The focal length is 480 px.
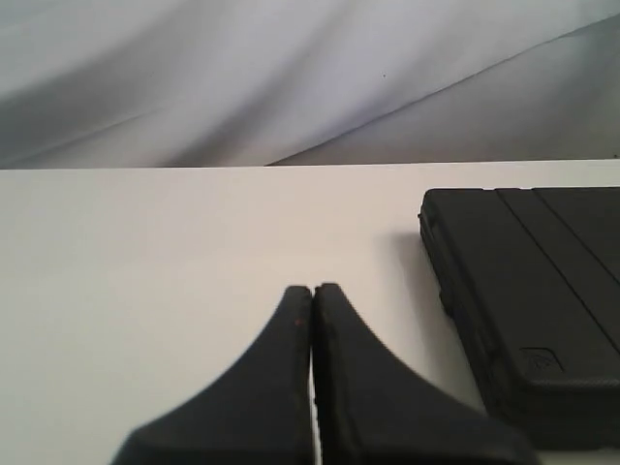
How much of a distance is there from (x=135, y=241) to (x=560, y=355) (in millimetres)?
417

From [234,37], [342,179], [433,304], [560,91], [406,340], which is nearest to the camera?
[406,340]

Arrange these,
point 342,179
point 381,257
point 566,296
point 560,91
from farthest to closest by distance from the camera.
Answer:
point 560,91, point 342,179, point 381,257, point 566,296

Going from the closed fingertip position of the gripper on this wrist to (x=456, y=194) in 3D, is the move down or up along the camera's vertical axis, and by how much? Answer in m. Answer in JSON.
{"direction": "up", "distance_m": 0.049}

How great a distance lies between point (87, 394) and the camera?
1.135 feet

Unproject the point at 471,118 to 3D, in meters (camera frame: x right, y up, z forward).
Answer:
(0.329, 0.187, 0.968)

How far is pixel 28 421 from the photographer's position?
32.7cm

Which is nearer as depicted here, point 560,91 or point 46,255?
point 46,255

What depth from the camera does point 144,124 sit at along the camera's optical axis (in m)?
0.94

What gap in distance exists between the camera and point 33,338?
39.7cm

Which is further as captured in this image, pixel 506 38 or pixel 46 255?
pixel 506 38

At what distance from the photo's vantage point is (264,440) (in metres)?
0.05

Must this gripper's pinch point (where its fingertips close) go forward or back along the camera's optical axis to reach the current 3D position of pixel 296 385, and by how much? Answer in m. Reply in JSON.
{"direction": "back", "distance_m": 0.048}

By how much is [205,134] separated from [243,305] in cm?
58.8

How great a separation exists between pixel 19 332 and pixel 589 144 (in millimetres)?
1054

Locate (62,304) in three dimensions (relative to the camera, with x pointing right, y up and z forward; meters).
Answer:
(-0.221, -0.084, 0.434)

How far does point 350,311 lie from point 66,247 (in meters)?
0.50

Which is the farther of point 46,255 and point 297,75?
point 297,75

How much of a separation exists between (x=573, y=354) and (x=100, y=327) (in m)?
0.36

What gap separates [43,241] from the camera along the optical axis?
0.53 m

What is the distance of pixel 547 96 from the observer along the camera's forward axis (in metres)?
0.95

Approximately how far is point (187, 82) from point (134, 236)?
0.46 metres

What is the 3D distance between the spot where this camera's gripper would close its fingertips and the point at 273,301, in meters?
0.32

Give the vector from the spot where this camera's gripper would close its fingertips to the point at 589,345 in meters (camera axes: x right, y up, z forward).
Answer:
(0.178, -0.054, 0.189)

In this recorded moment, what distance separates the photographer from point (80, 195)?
2.062 feet

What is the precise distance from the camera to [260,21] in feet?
2.83

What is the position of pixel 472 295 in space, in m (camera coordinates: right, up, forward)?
(0.124, -0.064, 0.361)
